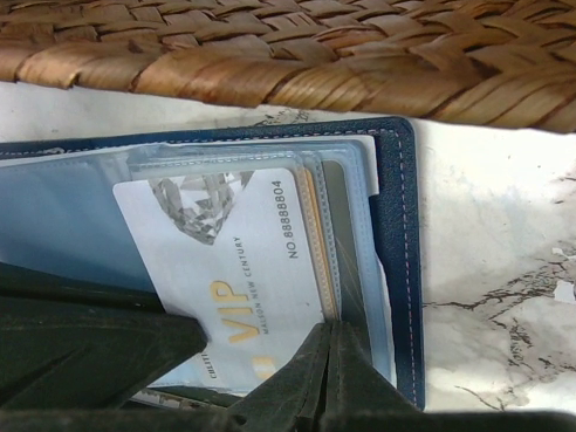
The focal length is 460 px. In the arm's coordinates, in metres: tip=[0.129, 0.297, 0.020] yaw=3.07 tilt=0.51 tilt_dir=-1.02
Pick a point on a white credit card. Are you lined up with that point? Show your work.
White credit card: pixel (220, 238)
Where the gripper would land: (344, 316)
Gap right in the image ~ -0.033 m
Gap up in the image ~ 0.032 m
Image right, in the arm's axes = (cos(yaw), sin(yaw)) = (cos(3.07), sin(3.07)) = (-0.997, 0.072)
Image up, in the arm's axes = (-sin(yaw), cos(yaw)) = (-0.072, -0.997)
Move = gap right * image right + gap up * image up = -0.033 * (-0.997, 0.072) + 0.032 * (-0.072, -0.997) = (0.031, -0.034) m
New position = tip + move = (0.129, 0.297) + (0.031, -0.034) = (0.160, 0.263) m
Length of the move = sqrt(0.031**2 + (-0.034)**2) = 0.046 m
Lined up (within 0.02 m)? 0.046 >= 0.02, so no
